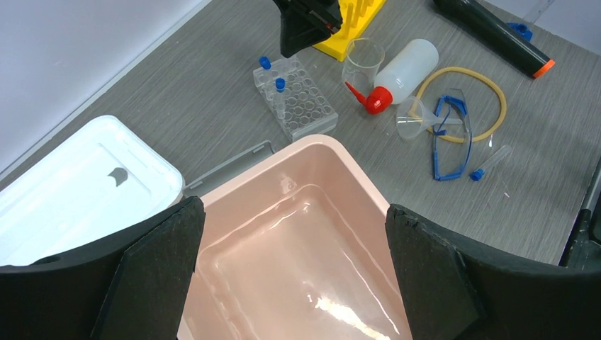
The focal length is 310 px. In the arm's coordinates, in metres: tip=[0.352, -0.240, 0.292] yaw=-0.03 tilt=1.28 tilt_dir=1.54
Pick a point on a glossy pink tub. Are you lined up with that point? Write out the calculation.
Glossy pink tub: at (295, 280)
Going straight down, the gripper lands at: (296, 267)
Gap right in the picture ≈ -0.002 m
Gap up in the picture ≈ -0.016 m
Picture right, in the arm's axes = (cos(yaw), sin(yaw)) = (cos(-0.03), sin(-0.03)) = (1.000, -0.030)
Picture up, in the arm's axes = (-sin(yaw), cos(yaw)) = (0.030, 1.000)
Move = gap right · picture right + gap up · picture up = -0.002 · (1.000, -0.030) + (-0.016) · (0.030, 1.000) = (-0.002, -0.016) m
Goal = tip + move = (0.352, -0.240) + (-0.002, -0.016) = (0.350, -0.256) m
Length of the move = √((-0.002)² + (-0.016)²) = 0.016 m
Lined up (within 0.02 m)? 0.016 < 0.02, so yes
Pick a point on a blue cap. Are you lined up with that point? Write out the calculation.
Blue cap: at (264, 60)
Going straight down, the gripper lands at: (296, 267)
Gap right in the picture ≈ -0.046 m
Gap up in the picture ≈ 0.261 m
Picture right, in the arm's axes = (cos(yaw), sin(yaw)) = (cos(-0.03), sin(-0.03)) = (1.000, -0.030)
Picture up, in the arm's axes = (-sin(yaw), cos(yaw)) = (0.030, 1.000)
Move = gap right · picture right + gap up · picture up = -0.046 · (1.000, -0.030) + 0.261 · (0.030, 1.000) = (-0.038, 0.262) m
Goal = tip + move = (0.352, -0.240) + (-0.038, 0.262) = (0.314, 0.022) m
Length of the move = √((-0.038)² + 0.262²) = 0.265 m
Lined up (within 0.02 m)? 0.265 ≥ 0.02, so no
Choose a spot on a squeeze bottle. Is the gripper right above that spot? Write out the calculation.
Squeeze bottle: at (414, 63)
Going straight down, the gripper lands at: (296, 267)
Gap right in the picture ≈ 0.179 m
Gap up in the picture ≈ 0.295 m
Picture right, in the arm's axes = (cos(yaw), sin(yaw)) = (cos(-0.03), sin(-0.03)) = (1.000, -0.030)
Picture up, in the arm's axes = (-sin(yaw), cos(yaw)) = (0.030, 1.000)
Move = gap right · picture right + gap up · picture up = 0.179 · (1.000, -0.030) + 0.295 · (0.030, 1.000) = (0.188, 0.290) m
Goal = tip + move = (0.352, -0.240) + (0.188, 0.290) = (0.540, 0.050) m
Length of the move = √(0.188² + 0.290²) = 0.346 m
Lined up (within 0.02 m)? 0.346 ≥ 0.02, so no
